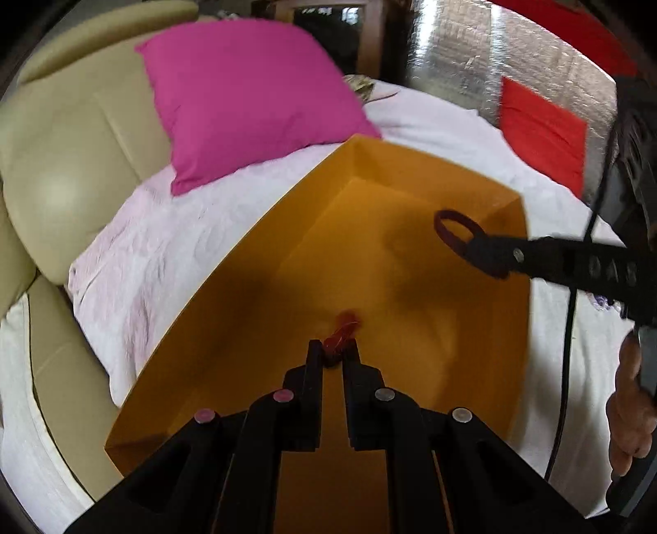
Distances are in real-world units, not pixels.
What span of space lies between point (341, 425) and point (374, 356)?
0.177 feet

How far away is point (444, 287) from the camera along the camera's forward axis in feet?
0.662

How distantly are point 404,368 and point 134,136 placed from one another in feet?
1.549

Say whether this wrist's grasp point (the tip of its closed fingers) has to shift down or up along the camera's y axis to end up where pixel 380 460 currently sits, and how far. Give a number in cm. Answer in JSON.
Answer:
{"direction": "down", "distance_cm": 7.9}

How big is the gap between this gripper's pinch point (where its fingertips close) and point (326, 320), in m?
0.057

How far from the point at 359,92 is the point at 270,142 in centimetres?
28.7

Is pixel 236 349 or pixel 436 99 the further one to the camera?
pixel 436 99

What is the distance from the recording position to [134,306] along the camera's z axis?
7.63 inches

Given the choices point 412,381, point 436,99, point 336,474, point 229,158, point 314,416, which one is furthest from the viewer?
point 436,99

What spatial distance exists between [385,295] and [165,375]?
17.2 centimetres

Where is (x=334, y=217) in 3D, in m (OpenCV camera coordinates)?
(0.006, -0.066, 0.252)

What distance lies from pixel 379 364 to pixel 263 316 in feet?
0.307

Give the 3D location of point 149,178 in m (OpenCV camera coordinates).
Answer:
(-0.280, -0.162, 0.299)

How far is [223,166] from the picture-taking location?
30.3 cm

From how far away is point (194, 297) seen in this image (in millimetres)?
137

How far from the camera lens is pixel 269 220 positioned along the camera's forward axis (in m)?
0.178

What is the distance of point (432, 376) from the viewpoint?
161 millimetres

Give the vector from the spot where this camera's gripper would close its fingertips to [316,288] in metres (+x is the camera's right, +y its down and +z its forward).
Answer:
(-0.009, -0.029, 0.073)

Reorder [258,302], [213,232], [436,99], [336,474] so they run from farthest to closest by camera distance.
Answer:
[436,99], [213,232], [258,302], [336,474]

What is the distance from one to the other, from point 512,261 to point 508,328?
0.072 meters

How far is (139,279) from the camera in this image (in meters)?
0.213

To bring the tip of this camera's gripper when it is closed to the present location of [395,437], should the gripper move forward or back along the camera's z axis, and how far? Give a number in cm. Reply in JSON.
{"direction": "back", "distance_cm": 7.7}

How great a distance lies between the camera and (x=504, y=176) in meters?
0.396

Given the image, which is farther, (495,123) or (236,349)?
(495,123)

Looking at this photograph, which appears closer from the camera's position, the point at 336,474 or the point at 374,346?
the point at 336,474

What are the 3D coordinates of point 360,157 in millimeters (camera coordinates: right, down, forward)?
(37, -143, 264)

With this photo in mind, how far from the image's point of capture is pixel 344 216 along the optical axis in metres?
0.253
